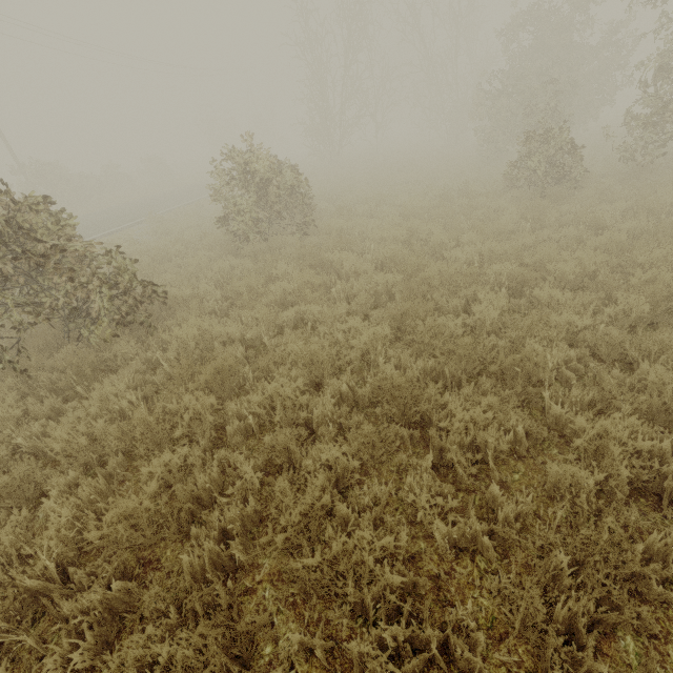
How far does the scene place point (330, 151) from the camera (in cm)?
2622

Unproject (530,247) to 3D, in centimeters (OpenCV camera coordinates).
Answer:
(416, -191, 722)

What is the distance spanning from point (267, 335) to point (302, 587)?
3.82 meters

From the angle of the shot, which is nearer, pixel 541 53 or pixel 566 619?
pixel 566 619

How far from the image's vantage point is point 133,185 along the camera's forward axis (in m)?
31.7

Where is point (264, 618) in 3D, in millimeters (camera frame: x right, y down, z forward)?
(-464, 1821, 2170)

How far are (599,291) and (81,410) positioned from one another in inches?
302

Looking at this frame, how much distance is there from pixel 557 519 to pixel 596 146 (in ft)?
62.6

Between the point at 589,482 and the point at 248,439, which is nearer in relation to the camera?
the point at 589,482

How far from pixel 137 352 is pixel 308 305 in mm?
3006

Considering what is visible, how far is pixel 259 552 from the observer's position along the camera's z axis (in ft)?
8.43

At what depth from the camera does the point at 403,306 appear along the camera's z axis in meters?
5.09

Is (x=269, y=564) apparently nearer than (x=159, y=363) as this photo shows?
Yes

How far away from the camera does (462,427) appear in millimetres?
3182

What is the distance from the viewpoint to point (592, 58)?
58.9ft

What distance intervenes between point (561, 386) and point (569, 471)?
1620 mm

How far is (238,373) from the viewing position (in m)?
4.79

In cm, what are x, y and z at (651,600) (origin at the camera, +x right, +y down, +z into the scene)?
(214, 179, 228)

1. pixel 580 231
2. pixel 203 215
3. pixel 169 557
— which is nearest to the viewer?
pixel 169 557

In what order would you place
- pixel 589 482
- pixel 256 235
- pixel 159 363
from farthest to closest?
pixel 256 235 > pixel 159 363 > pixel 589 482

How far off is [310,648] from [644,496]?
9.67 feet

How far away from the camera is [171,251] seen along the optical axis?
10.0m
